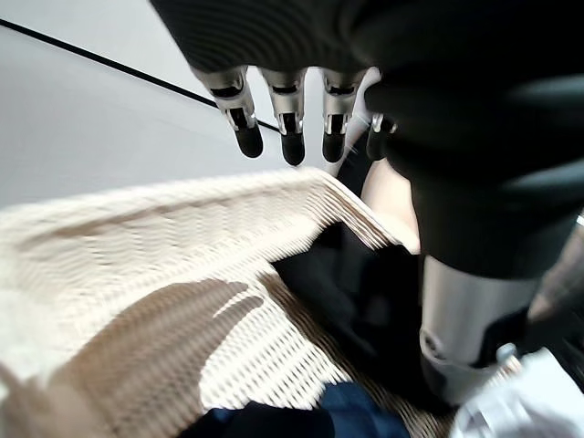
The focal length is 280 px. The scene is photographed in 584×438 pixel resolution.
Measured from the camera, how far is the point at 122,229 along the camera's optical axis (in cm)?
20.1

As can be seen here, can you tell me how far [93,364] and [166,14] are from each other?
0.167 metres

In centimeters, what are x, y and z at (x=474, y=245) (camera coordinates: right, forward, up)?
(3.8, 6.2, -0.2)

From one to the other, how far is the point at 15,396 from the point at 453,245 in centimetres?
17.0

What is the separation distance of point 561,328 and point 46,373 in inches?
11.63

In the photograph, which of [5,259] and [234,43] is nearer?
[234,43]

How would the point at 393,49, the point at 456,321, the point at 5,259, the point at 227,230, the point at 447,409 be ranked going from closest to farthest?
the point at 393,49, the point at 456,321, the point at 5,259, the point at 447,409, the point at 227,230

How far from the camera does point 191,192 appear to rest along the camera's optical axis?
246mm

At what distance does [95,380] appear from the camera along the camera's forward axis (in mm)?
147

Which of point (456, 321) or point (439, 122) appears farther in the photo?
point (456, 321)

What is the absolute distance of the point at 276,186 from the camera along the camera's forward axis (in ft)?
1.026

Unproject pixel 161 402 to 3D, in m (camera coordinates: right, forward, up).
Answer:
(-0.072, 0.149, -0.087)

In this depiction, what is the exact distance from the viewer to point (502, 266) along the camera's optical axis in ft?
0.206

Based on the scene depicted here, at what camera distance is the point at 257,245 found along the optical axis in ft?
1.000

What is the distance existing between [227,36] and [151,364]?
0.167 metres

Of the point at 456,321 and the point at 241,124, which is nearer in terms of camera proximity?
the point at 456,321

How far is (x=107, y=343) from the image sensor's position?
16.4cm

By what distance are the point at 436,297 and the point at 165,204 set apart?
0.209 meters

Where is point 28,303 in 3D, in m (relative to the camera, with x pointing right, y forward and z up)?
(-0.141, 0.149, -0.036)

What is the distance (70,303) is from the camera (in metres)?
0.173

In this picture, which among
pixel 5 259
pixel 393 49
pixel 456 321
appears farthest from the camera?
pixel 5 259

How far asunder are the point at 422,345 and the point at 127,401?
5.70 inches

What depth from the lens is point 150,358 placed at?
0.166m
